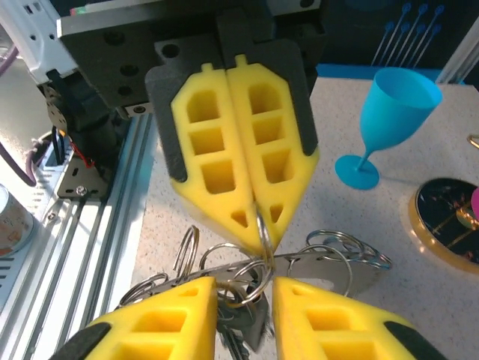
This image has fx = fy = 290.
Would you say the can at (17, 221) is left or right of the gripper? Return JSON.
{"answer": "left"}
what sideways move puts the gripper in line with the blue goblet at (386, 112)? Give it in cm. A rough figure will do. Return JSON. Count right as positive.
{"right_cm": 18}
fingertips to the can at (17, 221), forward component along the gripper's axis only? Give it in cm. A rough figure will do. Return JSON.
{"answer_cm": 22}
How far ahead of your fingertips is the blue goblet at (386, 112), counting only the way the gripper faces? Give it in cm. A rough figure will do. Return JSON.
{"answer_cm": 29}
